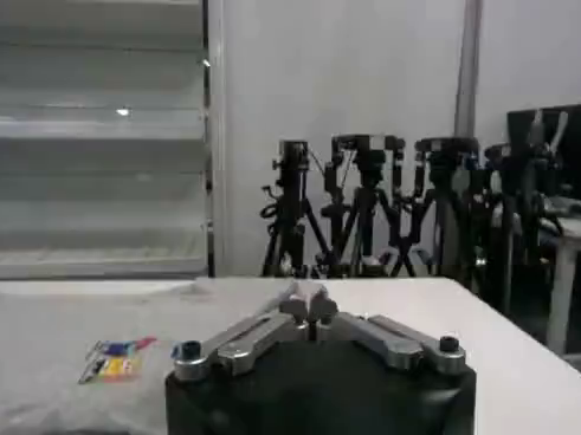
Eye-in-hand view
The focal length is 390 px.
Query: hey which is further back, point column 376, row 276 or point column 418, row 36
Result: point column 418, row 36
Query: How much farther than point column 186, row 189 is point column 317, row 209 from the camera (meters)? Number only.
Result: 0.27
Query: Where along the depth axis is point column 341, row 125, counting from the camera (meters)? Number only.
Result: 1.70
